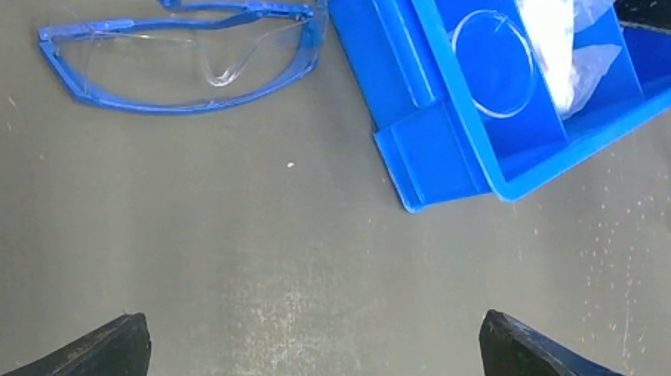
How far does the TCP still need to travel forward to reach the level of the blue bin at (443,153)? Tell me briefly.
6.4 in ahead.
For alignment with the blue bin, what lateral step should the arm take? Tell me briefly.
2.8 in right, more or less.
